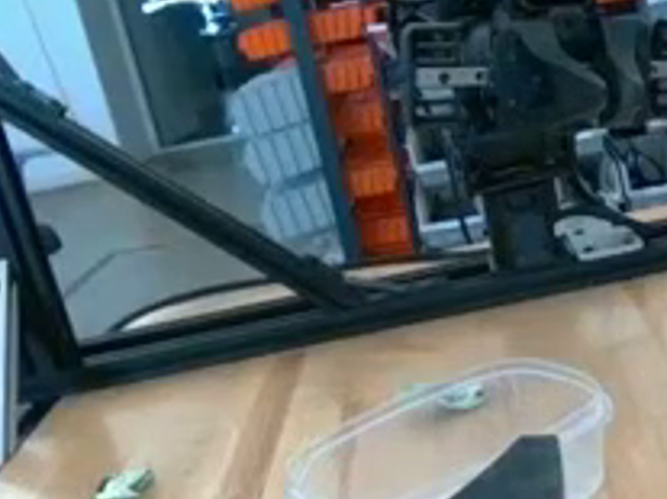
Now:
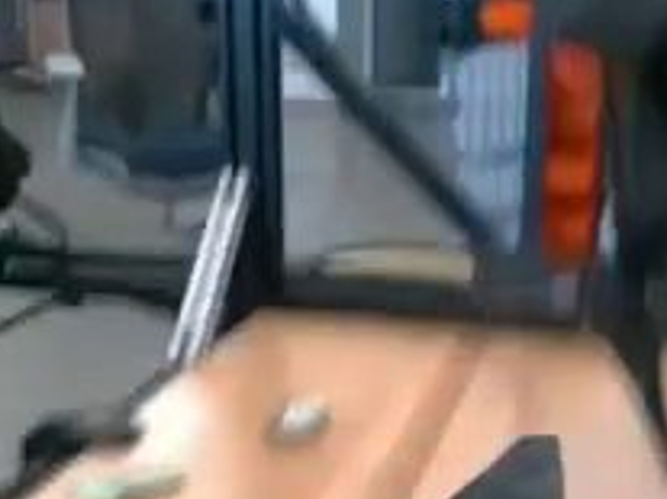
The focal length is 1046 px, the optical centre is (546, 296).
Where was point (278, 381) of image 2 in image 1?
[97, 459]
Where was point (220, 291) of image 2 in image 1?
[11, 388]
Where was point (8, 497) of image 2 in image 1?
out of view
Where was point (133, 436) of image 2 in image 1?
out of view
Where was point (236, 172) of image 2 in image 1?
out of view
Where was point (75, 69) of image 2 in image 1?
out of view
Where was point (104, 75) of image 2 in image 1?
out of view
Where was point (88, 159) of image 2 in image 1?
out of view
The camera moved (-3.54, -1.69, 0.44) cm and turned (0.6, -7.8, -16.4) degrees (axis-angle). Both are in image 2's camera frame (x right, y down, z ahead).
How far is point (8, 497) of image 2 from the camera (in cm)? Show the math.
Match in image 1: out of view, so can't triangulate
Depth by eye ≈ 50.4 cm
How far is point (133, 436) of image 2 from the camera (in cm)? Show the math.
Match in image 1: out of view, so can't triangulate
Depth by eye ≈ 56.8 cm
